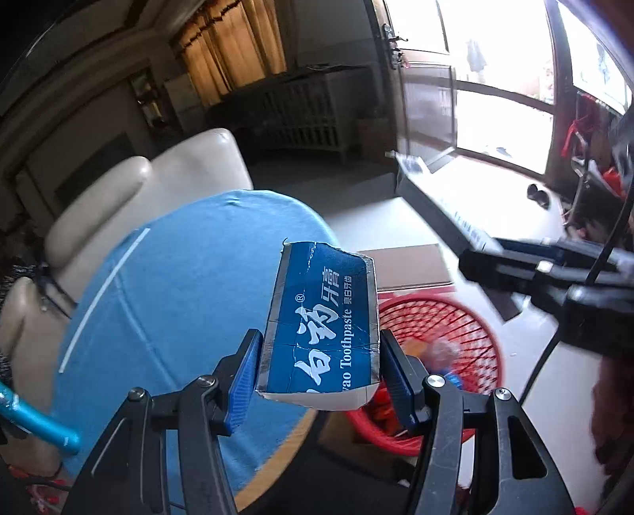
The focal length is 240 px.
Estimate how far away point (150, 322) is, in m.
0.377
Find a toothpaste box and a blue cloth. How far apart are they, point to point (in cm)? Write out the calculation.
Toothpaste box: pixel (320, 351), depth ~ 10.3 cm
Blue cloth: pixel (179, 306), depth ~ 38.7 cm
Gap across the image ~ 25.0 cm
Depth gap = 38.7 - 10.3 = 28.4 cm
Total distance = sqrt(gap across the image**2 + depth gap**2) = sqrt(25.0**2 + 28.4**2) = 37.8 cm
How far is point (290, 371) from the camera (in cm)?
9.7
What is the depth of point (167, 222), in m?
0.657
